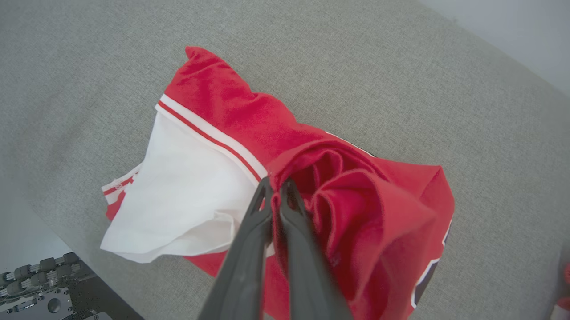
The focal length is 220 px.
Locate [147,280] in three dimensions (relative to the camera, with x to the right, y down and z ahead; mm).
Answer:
(-118, 104, 184)

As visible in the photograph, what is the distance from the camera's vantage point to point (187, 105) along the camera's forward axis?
0.176 m

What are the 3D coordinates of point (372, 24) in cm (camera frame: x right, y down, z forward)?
(9.6, -14.9, 23.8)

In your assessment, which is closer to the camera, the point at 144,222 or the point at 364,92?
the point at 144,222

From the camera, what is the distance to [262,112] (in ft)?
0.600

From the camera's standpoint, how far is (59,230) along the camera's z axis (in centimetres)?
19.7

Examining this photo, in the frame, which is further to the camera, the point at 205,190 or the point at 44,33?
the point at 44,33

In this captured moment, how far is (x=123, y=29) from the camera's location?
0.226 metres

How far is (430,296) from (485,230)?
7.6 centimetres

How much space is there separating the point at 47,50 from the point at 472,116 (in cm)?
45.8

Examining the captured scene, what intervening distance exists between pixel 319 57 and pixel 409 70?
94 millimetres

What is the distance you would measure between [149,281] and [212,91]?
16.9cm

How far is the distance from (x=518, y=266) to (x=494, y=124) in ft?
0.443

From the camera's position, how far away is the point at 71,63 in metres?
0.220

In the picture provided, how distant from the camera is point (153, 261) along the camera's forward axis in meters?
0.186

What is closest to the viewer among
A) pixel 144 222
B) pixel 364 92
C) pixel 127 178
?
pixel 144 222

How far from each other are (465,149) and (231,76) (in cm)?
22.4

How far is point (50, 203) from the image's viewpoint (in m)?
0.203

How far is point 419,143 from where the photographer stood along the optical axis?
0.661ft

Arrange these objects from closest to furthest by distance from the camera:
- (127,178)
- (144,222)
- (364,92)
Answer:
(144,222)
(127,178)
(364,92)

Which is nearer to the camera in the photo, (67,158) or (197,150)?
(197,150)

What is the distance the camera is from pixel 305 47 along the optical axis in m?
0.222

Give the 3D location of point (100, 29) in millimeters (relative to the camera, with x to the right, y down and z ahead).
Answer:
(-200, -141, 227)
